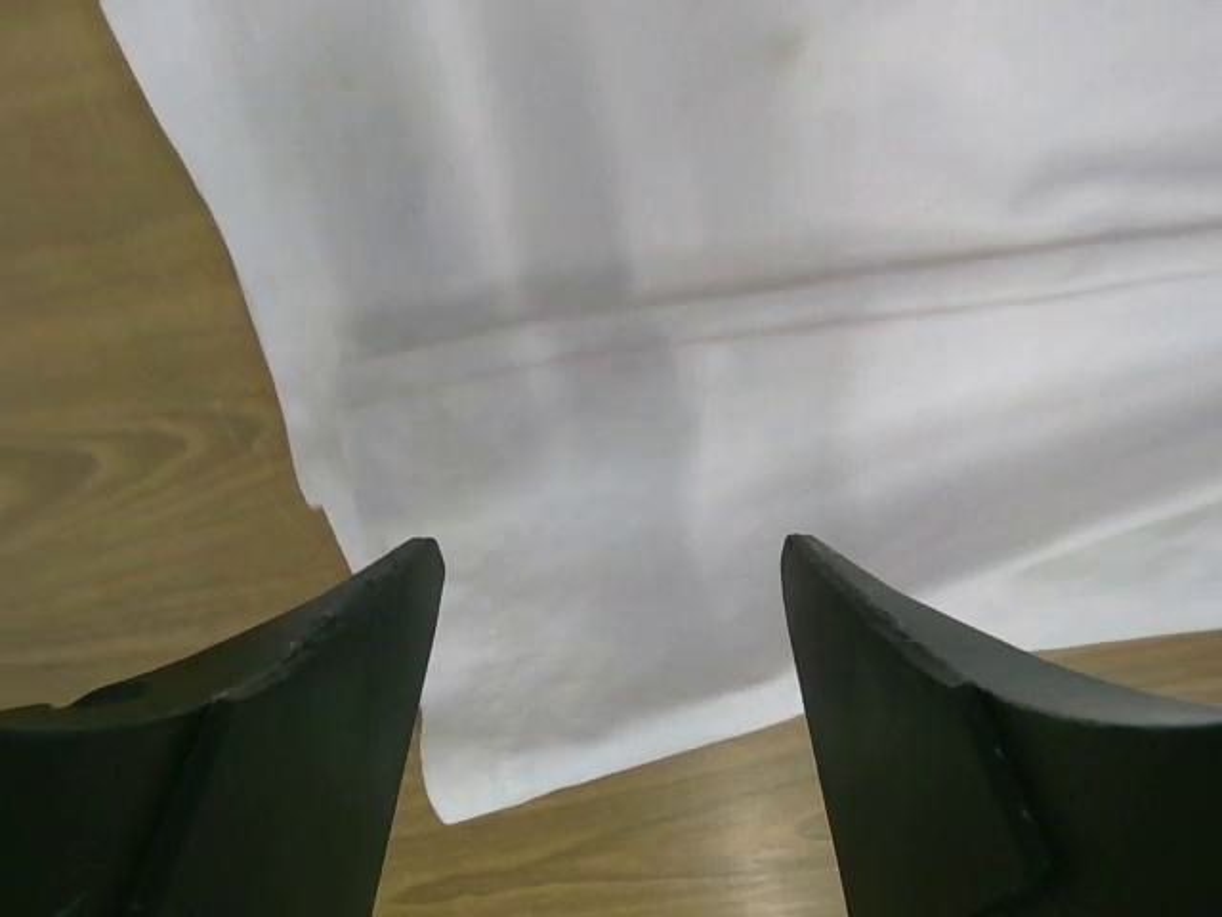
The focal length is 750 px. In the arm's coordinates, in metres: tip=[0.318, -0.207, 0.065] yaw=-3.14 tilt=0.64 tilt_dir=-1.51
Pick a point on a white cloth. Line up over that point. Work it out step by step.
White cloth: at (634, 291)
Where the gripper would land: (617, 479)
Gap right in the picture: about 0.005 m
Gap up in the picture: about 0.048 m
Picture right, in the arm's axes = (cos(yaw), sin(yaw)) = (cos(-3.14), sin(-3.14)) = (-1.000, -0.002)
Picture up, in the arm's axes = (-sin(yaw), cos(yaw)) = (0.002, -1.000)
Move = gap right * picture right + gap up * picture up = 0.005 * (-1.000, -0.002) + 0.048 * (0.002, -1.000) = (-0.005, -0.048) m
Goal = tip + move = (0.318, -0.207) + (-0.005, -0.048) = (0.313, -0.255) m
Distance to move = sqrt((-0.005)^2 + (-0.048)^2) = 0.048 m
Lined up before moving (within 0.02 m)? 0.048 >= 0.02, so no
